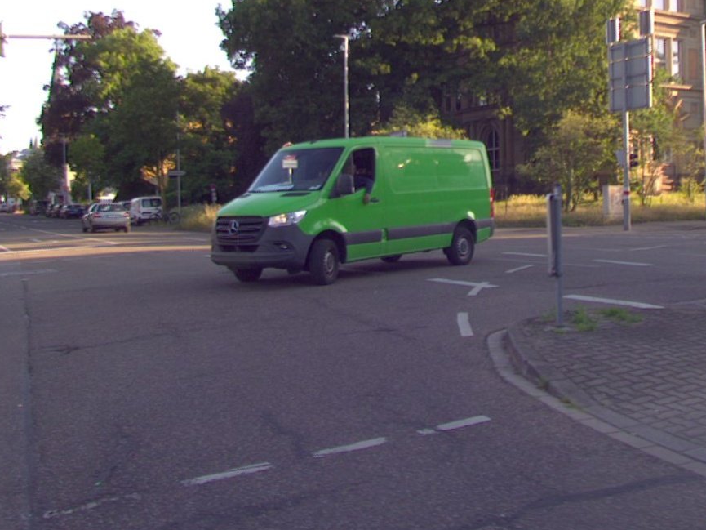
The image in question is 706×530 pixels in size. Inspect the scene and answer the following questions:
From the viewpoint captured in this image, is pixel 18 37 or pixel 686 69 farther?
pixel 686 69

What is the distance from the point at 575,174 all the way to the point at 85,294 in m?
28.9

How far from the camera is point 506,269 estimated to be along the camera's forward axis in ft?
47.7

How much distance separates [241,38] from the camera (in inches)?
1778

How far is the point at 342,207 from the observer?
12.9 meters

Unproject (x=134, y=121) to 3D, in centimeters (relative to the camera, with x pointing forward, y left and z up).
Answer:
(4940, 1274, 828)

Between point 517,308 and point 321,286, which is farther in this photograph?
point 321,286

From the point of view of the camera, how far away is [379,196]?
1352 centimetres

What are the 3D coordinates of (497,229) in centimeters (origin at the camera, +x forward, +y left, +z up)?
(1612, -292, 70)

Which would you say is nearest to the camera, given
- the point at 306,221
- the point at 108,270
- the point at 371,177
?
the point at 306,221

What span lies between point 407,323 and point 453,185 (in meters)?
6.56

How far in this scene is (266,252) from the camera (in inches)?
490

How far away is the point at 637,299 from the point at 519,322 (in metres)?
2.71

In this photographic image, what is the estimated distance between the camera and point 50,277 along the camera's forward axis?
1667cm

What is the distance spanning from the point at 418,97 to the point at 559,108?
31.4 ft

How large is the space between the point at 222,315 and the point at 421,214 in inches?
202

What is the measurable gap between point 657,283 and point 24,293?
32.7 ft

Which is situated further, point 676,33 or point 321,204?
point 676,33

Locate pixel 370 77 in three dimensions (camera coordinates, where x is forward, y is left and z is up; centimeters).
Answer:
(4677, -104, 1055)

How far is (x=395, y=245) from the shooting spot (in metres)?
13.9

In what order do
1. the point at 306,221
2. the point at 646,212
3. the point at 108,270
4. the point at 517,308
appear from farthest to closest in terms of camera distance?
the point at 646,212, the point at 108,270, the point at 306,221, the point at 517,308

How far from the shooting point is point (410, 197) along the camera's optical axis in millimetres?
14098

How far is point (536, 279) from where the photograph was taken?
12648 millimetres
